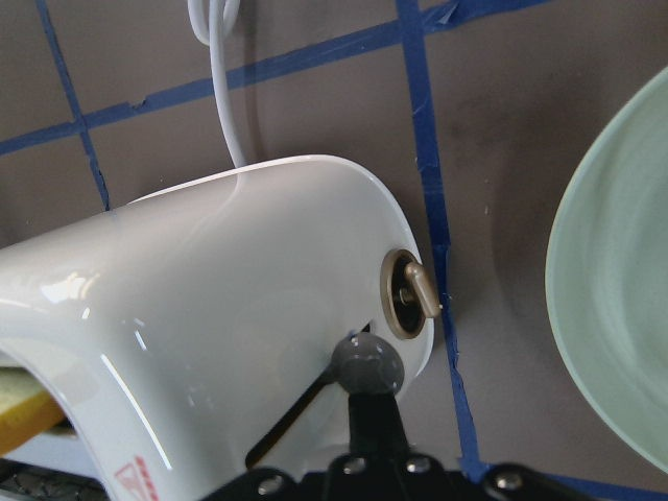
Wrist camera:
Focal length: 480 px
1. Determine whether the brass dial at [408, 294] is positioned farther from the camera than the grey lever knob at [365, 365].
yes
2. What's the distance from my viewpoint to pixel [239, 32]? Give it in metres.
approx. 0.251 metres
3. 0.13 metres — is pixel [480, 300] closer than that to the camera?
no
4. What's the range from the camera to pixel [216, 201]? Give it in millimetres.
approx. 179 millimetres
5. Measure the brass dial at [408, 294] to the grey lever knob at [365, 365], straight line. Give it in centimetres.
approx. 5.4 centimetres
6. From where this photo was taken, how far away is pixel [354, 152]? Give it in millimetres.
approx. 245 millimetres
